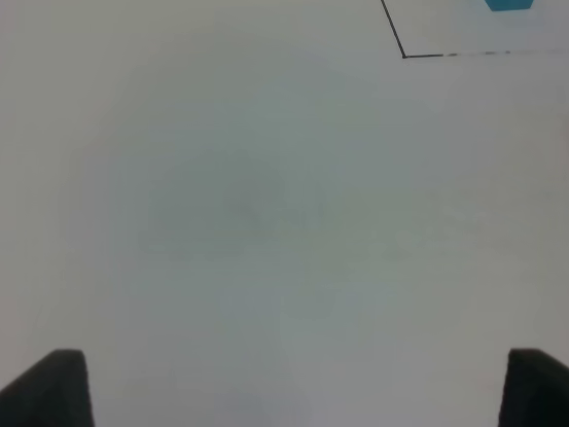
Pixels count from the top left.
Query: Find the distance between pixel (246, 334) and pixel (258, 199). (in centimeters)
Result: 10.4
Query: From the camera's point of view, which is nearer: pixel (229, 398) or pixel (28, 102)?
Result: pixel (229, 398)
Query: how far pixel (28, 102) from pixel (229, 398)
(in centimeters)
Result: 27.6
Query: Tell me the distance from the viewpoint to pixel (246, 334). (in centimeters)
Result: 35.7
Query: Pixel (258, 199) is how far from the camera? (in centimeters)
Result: 42.3
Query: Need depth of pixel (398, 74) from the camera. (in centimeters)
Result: 52.2
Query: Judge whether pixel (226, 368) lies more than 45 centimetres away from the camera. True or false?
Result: False
